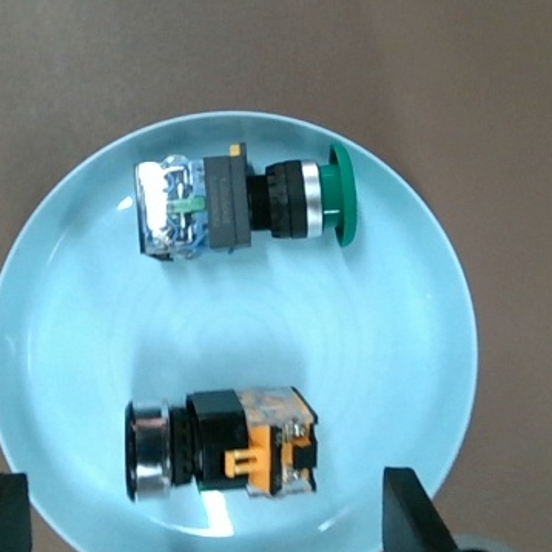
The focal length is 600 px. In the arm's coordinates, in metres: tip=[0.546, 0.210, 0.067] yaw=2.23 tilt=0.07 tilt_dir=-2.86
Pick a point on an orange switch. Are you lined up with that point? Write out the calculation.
Orange switch: pixel (227, 444)
Where the gripper would land: (214, 435)
Error right in the picture ≈ 0.005 m
Error up in the picture ≈ -0.004 m
Picture right, in the arm's axes = (cos(yaw), sin(yaw)) = (cos(2.23), sin(2.23)) = (-0.612, 0.790)
Picture up, in the arm's axes = (-sin(yaw), cos(yaw)) = (-0.790, -0.612)
Move = error right × picture right + error up × picture up = 0.005 × (-0.612, 0.790) + (-0.004) × (-0.790, -0.612) = (0.000, 0.006) m
Goal = tip + move = (0.546, 0.210) + (0.000, 0.006) = (0.546, 0.216) m
Distance to move = √(0.000² + 0.006²) = 0.006 m
Lined up (within 0.02 m)? 0.006 < 0.02, so yes
